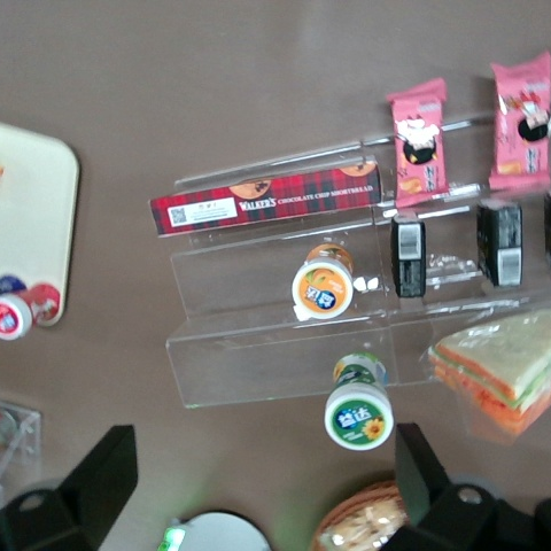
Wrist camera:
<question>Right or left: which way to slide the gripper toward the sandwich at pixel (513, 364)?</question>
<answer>Right</answer>
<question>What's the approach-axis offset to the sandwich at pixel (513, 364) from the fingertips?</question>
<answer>6.7 in</answer>
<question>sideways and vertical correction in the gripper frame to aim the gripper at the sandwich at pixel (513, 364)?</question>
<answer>6.6 in right / 1.3 in down</answer>
